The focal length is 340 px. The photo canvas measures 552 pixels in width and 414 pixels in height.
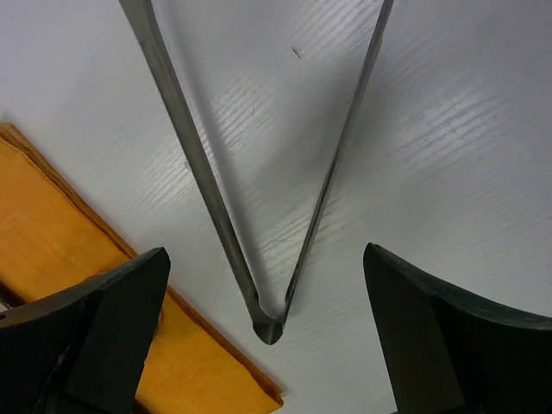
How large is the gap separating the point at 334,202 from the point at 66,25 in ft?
0.585

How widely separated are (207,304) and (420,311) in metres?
0.183

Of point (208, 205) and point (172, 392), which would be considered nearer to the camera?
point (208, 205)

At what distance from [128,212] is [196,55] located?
0.111 meters

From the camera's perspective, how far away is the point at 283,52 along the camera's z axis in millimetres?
172

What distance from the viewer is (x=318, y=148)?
0.188m

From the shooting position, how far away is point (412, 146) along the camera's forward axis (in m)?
0.179

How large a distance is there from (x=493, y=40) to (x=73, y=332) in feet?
0.648

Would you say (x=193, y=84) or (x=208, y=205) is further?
(x=208, y=205)

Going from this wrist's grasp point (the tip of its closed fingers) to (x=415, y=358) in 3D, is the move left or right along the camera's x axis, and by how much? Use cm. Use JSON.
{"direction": "right", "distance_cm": 4.4}

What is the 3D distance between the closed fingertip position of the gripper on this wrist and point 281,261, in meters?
0.073

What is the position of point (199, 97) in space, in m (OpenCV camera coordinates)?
(-0.043, -0.062, 0.188)

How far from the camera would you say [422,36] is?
15.9cm

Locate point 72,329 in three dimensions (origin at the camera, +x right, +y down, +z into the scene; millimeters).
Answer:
(-49, 28, 80)

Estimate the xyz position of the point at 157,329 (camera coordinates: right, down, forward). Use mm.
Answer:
(-90, 90, 254)

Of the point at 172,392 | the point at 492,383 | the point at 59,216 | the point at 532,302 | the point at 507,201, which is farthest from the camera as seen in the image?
the point at 172,392

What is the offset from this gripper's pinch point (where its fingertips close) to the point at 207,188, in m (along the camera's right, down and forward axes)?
(-0.037, -0.032, 0.058)

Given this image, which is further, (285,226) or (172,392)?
(172,392)

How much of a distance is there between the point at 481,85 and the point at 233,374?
248 millimetres

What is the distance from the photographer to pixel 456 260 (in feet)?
0.657

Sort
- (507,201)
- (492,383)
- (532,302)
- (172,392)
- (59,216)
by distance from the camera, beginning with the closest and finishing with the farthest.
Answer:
(492,383) → (507,201) → (532,302) → (59,216) → (172,392)

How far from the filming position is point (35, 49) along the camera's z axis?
7.63 inches

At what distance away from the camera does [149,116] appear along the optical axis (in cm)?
19.8

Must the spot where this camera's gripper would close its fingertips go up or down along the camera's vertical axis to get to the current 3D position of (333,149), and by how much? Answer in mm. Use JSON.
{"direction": "up", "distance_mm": 52}

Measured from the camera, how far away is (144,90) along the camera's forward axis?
19.2 cm

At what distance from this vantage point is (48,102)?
0.674 feet

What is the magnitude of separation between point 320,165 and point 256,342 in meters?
0.143
